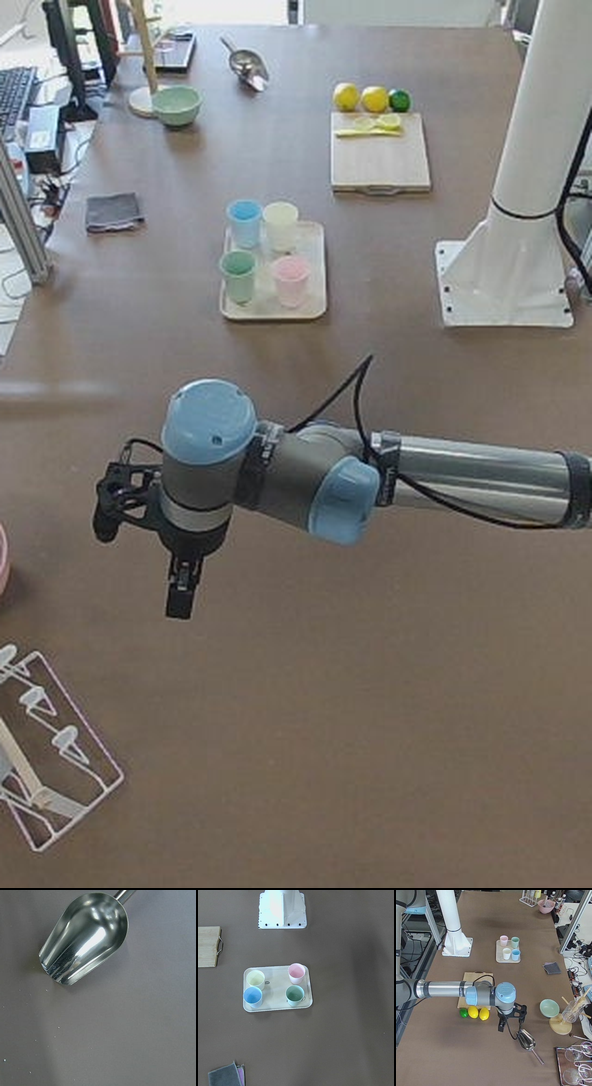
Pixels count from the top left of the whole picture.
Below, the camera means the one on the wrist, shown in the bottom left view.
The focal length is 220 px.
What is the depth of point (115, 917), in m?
0.33
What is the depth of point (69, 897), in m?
0.36
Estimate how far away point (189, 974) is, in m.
0.35
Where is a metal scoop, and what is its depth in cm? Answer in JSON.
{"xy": [86, 935], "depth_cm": 32.9}
